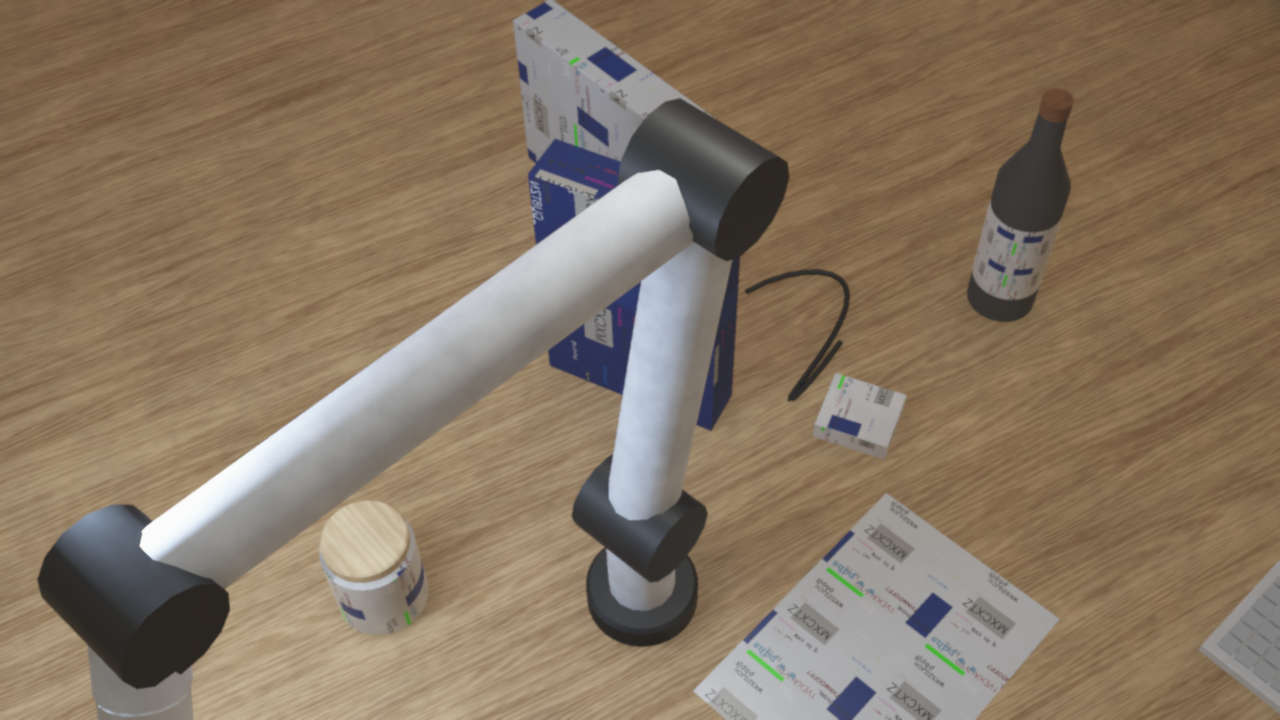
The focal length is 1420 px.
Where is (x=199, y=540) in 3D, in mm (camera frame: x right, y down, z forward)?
(-282, 115, 905)

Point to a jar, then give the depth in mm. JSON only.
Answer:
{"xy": [373, 567], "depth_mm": 1286}

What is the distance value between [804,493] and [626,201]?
578mm

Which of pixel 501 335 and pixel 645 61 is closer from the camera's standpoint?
pixel 501 335

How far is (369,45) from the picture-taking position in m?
1.894

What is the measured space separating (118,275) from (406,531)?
586 millimetres

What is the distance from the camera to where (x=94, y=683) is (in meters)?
0.926

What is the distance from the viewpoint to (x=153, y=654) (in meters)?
0.898

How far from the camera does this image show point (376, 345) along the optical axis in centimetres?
158.8

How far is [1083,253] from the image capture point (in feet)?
5.420

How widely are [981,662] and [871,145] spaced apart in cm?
69.6

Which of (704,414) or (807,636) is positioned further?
(704,414)

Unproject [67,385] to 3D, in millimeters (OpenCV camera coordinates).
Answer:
(-632, 28, 1562)

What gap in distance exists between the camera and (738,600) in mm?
1390

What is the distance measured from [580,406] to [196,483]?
41.1 cm

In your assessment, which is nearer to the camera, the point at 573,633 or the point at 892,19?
the point at 573,633

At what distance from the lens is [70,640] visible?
1376mm

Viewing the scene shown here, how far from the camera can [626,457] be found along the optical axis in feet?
3.874
